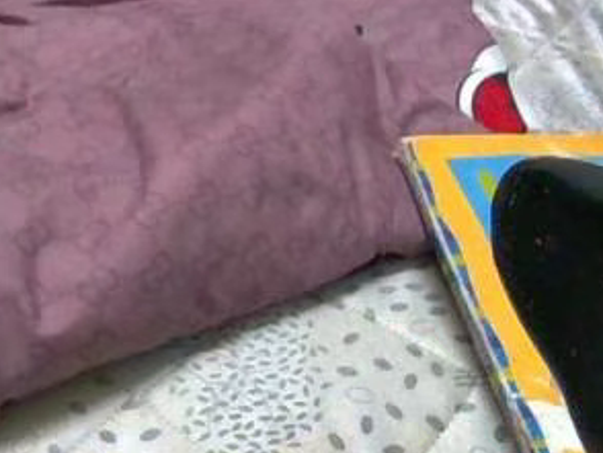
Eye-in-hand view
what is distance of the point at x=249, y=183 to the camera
Approximately 0.337 metres.
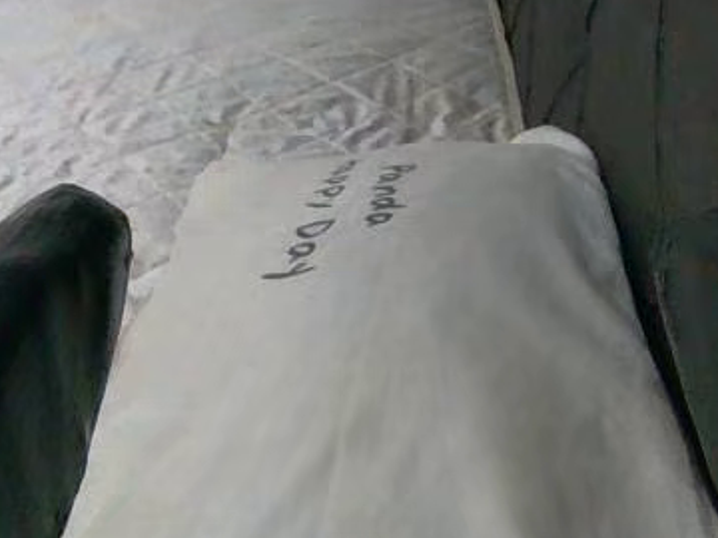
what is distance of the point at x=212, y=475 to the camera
Approximately 0.337 metres.
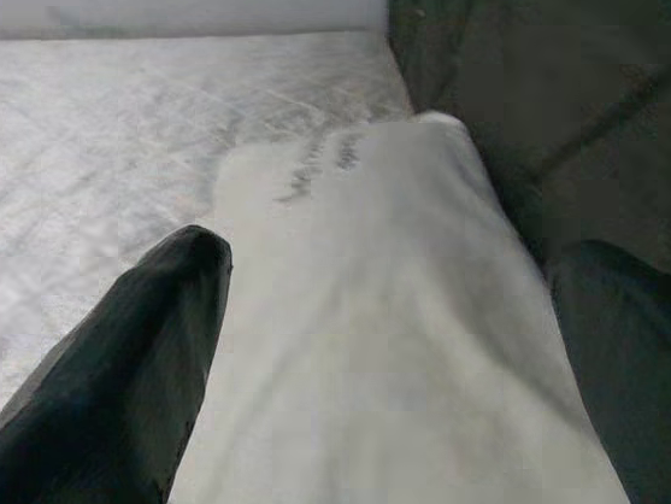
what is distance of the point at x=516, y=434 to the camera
Approximately 0.237 metres.
